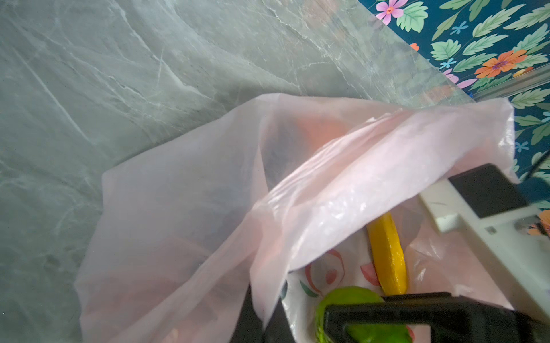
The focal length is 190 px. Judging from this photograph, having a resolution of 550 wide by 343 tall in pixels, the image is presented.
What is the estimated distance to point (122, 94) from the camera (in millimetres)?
139

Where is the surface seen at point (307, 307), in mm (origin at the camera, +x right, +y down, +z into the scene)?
(39, 114, 173)

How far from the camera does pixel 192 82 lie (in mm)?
166

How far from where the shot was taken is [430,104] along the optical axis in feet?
1.352

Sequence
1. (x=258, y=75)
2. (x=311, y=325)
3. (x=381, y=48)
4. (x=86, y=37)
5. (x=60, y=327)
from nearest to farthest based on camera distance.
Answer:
(x=60, y=327) → (x=86, y=37) → (x=311, y=325) → (x=258, y=75) → (x=381, y=48)

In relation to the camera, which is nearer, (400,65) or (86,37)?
(86,37)

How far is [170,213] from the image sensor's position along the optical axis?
13.6cm

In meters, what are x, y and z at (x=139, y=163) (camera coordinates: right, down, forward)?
(-0.088, -0.006, 0.136)

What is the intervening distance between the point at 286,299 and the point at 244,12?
0.275m

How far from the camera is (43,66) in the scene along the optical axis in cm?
12.2

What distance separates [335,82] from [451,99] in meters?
0.433

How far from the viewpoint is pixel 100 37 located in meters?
0.140

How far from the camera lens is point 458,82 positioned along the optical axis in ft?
1.827

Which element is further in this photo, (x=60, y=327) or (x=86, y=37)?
(x=86, y=37)

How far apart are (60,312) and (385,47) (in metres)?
0.515

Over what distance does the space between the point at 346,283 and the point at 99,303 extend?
8.09 inches

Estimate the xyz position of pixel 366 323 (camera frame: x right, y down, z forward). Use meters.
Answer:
(0.061, 0.084, 0.115)

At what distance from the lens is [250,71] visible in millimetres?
198

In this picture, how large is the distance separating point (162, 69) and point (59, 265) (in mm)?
140

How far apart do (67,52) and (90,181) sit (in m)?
0.085

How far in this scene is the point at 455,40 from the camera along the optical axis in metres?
0.443

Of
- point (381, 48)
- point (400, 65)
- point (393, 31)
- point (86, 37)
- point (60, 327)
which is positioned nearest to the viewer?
point (60, 327)

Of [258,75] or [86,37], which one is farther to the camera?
[258,75]
